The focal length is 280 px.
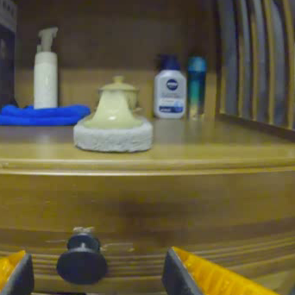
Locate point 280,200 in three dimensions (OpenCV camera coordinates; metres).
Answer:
(0.129, 0.057, 0.239)

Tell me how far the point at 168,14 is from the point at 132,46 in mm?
115

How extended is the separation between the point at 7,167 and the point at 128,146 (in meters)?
0.101

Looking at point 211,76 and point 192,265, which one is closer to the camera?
point 192,265

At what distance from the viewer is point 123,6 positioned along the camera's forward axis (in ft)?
1.628

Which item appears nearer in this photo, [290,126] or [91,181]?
[91,181]

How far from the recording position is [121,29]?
1.669 ft

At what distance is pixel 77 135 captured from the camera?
240 millimetres

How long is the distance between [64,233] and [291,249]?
0.786 ft

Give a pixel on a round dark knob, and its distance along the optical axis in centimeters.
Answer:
(81, 262), 16.9 centimeters

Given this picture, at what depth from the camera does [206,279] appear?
11.8 centimetres

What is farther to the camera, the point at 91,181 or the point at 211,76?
the point at 211,76

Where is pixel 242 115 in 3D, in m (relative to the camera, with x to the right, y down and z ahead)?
(0.174, -0.064, 0.480)

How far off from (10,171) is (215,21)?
531mm

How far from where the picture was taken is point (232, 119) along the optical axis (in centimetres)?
51.2

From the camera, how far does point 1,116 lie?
0.370 m

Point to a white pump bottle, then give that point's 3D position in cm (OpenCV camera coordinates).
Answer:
(45, 70), at (-18.1, -16.2, 46.1)

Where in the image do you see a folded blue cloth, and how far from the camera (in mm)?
(41, 115), 385 mm

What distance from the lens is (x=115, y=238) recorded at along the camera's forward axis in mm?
215

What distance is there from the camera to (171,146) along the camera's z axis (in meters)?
0.279
